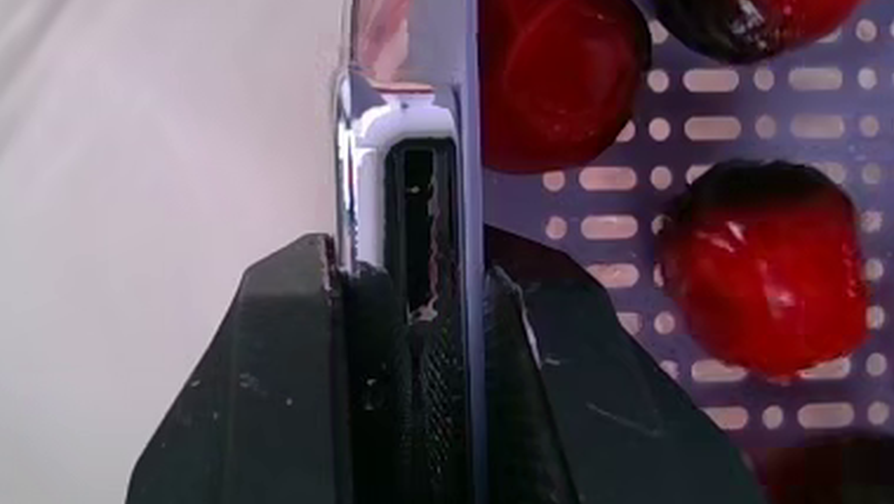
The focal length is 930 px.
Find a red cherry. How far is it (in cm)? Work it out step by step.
Pixel: (763, 264)
Edges: (763, 163), (763, 375)
Apparent size = 375 - 163 = 212 px
Real size ≈ 2.9 cm
Depth = focal length · real size / apparent size = 930 · 2.9 / 212 = 12.7 cm
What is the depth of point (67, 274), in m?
0.239
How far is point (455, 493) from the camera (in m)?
0.077
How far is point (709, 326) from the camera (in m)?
0.124
